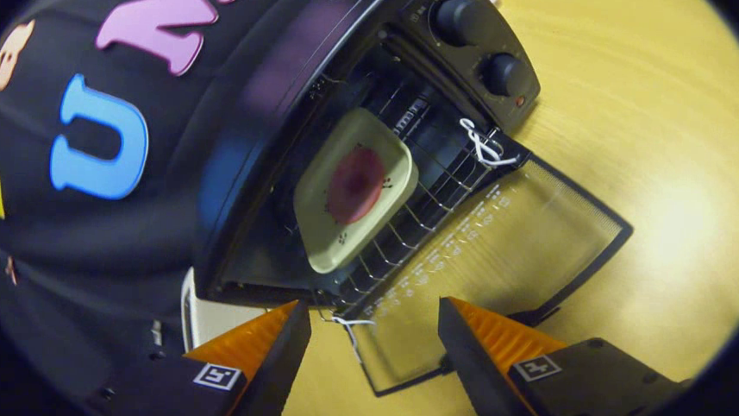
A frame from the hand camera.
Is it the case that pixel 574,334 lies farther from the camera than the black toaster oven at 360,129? No
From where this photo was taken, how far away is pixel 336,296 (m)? 0.299 meters
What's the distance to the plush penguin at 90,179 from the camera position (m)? No plush penguin in this image
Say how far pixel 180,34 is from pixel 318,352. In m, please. 0.744 meters
